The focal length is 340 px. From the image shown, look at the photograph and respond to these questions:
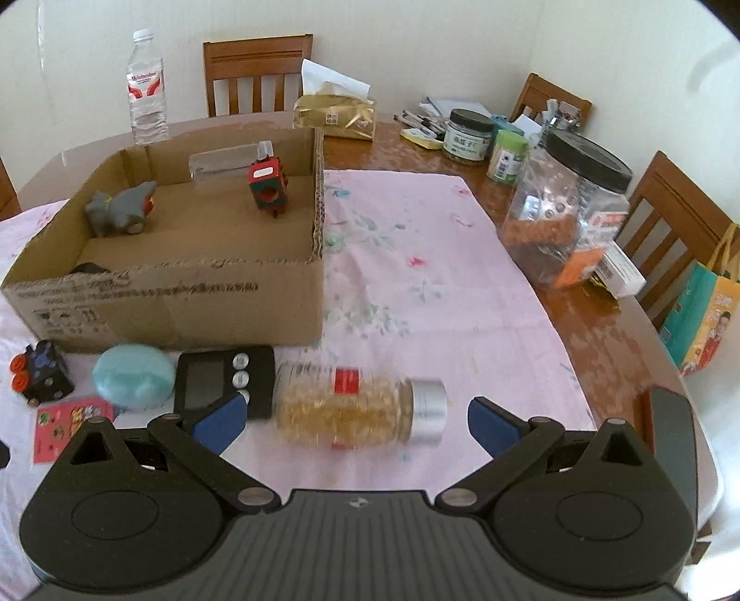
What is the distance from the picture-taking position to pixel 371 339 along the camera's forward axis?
24.9 centimetres

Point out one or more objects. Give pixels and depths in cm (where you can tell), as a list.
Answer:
- tissue pack (335, 113): 47.1 cm
- black timer (222, 379): 20.7 cm
- large clear jar (569, 208)
- bag (703, 319)
- teal oval case (132, 374): 17.8 cm
- water bottle (147, 92)

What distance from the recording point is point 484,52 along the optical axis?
102.4 cm

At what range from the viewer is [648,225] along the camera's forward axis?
2.276 feet

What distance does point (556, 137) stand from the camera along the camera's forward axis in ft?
0.774

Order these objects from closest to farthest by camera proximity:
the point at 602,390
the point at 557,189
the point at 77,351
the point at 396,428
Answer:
the point at 396,428 → the point at 77,351 → the point at 602,390 → the point at 557,189

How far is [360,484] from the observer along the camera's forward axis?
0.181 metres

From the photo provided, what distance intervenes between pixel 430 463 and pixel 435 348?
0.088m

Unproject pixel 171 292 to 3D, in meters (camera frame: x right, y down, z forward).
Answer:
(-0.110, -0.014, 0.179)

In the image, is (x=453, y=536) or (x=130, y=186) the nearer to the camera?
(x=453, y=536)

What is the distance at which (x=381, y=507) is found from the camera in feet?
0.176

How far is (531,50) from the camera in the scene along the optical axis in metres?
1.005

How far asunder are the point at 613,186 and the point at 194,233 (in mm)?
382

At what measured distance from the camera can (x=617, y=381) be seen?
0.246 m

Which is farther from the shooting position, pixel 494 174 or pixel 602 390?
pixel 494 174

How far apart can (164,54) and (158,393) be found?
4.310ft

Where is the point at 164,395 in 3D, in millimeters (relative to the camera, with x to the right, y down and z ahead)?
(-124, 50, 189)

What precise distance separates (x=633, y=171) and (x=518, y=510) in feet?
3.817
